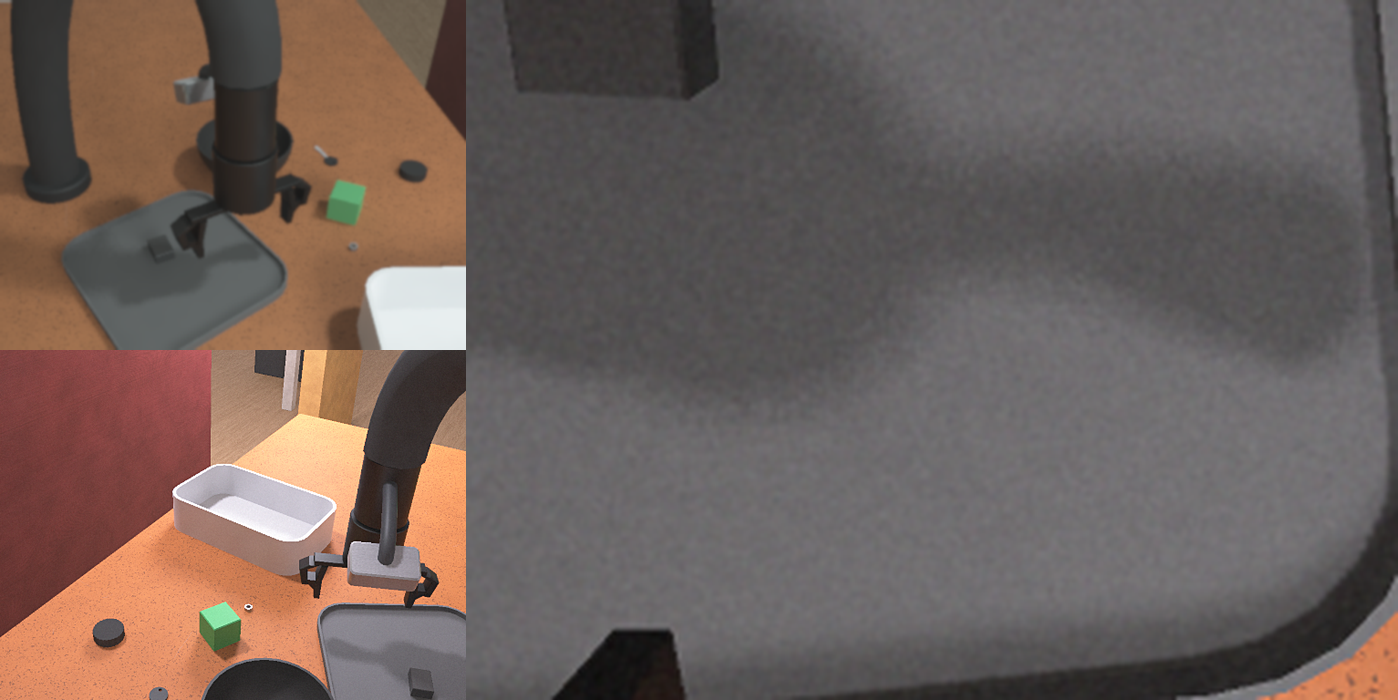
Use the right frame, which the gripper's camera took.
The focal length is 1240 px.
The depth of the tray at (932, 144) is 18.3 centimetres.
The camera's distance to pixel (1267, 331) comes out to 18.6 centimetres.
Pixel (561, 531) has a depth from the camera of 22.6 centimetres.
